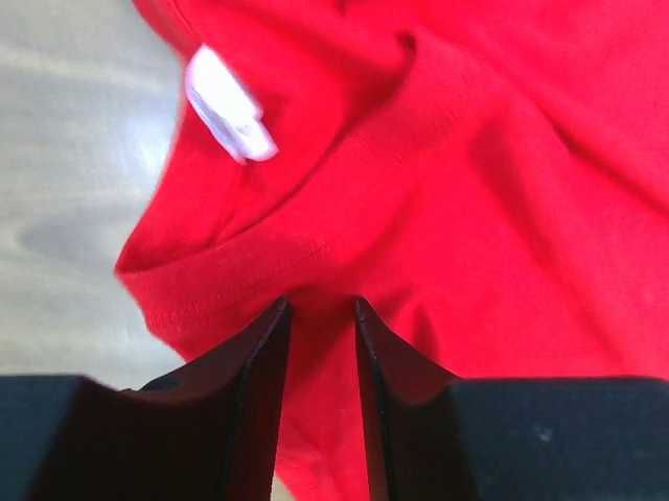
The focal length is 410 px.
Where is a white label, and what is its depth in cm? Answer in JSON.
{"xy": [231, 104], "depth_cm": 12.5}
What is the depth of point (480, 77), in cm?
12.8
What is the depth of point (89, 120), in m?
0.136
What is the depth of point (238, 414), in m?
0.076
